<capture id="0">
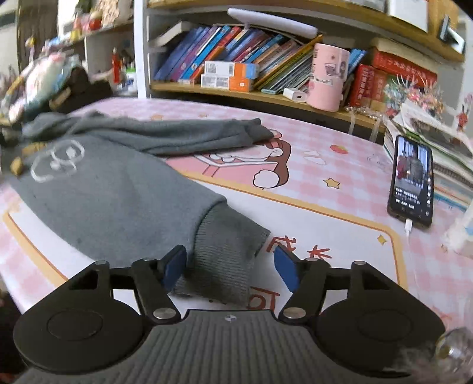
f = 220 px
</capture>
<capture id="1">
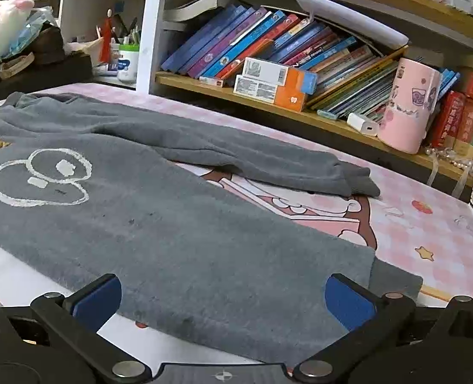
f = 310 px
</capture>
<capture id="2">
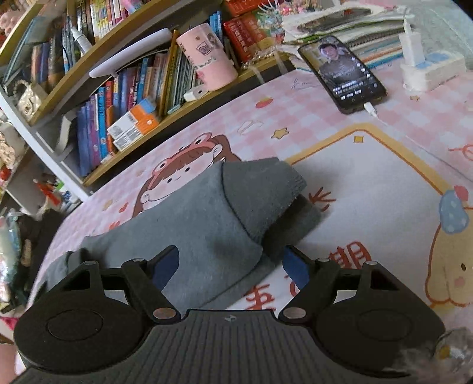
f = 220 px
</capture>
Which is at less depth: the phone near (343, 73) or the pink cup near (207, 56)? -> The phone is the nearer one.
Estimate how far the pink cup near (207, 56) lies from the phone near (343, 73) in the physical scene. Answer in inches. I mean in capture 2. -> It's about 12.2 in.
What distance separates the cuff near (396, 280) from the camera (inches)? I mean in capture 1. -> The camera is 8.3 in from the cuff near (396, 280).
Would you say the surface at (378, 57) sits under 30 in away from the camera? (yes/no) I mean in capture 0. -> yes
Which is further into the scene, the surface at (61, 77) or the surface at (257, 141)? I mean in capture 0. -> The surface at (61, 77), I'd say.
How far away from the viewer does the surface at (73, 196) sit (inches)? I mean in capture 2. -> Looks like 26.2 in.
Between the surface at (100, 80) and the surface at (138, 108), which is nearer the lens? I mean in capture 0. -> The surface at (138, 108) is closer.
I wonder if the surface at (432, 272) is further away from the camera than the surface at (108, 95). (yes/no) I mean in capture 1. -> no
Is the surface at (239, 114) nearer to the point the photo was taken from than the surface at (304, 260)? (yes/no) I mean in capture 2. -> no
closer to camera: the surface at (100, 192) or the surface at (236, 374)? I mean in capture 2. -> Going with the surface at (236, 374).
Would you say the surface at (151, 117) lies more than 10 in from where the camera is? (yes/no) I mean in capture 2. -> yes
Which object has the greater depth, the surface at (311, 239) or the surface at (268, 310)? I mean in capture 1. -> That would be the surface at (311, 239).
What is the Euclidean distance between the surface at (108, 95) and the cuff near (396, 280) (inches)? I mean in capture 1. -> The distance is about 24.6 in.
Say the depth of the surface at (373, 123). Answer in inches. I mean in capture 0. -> About 17.4 in from the camera.
